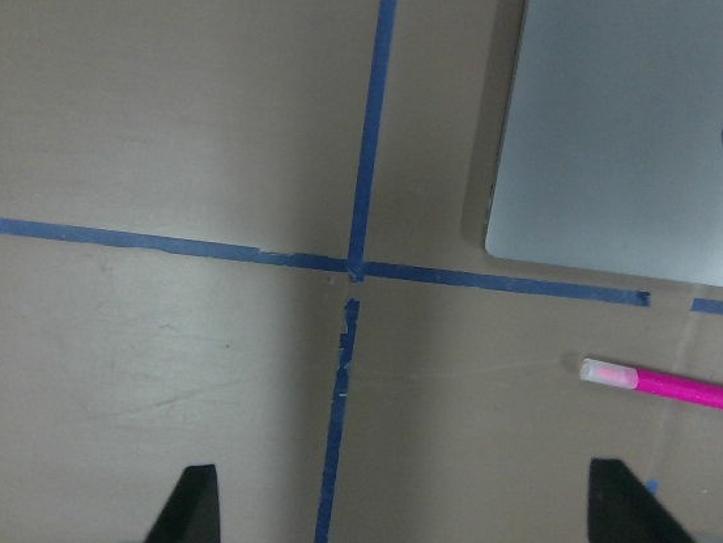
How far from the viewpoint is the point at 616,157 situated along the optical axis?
0.39m

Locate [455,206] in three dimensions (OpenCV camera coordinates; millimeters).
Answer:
(62, -43, 397)

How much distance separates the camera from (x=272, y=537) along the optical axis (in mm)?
444

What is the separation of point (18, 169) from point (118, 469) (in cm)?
21.0

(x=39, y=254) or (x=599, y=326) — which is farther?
(x=599, y=326)

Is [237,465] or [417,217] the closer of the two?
[417,217]

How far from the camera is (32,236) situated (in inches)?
14.85

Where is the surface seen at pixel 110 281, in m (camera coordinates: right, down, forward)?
(-0.162, 0.007, 0.389)

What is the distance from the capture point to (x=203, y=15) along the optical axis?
0.36m

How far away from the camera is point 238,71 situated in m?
0.37

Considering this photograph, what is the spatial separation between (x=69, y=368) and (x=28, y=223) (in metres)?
0.10

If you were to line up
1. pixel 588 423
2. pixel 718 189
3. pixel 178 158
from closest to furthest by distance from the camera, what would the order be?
pixel 178 158
pixel 718 189
pixel 588 423

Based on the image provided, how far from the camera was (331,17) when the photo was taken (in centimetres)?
36.3

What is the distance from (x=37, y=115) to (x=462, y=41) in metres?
0.26

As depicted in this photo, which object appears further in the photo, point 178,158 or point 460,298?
point 460,298

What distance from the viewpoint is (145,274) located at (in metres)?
0.39

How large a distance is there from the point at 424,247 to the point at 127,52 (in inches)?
8.64

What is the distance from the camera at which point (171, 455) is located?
42.1 centimetres

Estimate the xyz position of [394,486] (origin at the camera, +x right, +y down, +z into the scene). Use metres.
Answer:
(0.024, 0.155, 0.442)

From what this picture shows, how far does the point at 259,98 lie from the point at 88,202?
4.93 inches

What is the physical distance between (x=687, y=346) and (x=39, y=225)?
44.5cm

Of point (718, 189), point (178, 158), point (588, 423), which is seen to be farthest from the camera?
point (588, 423)

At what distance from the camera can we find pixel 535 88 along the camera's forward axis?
0.38 metres
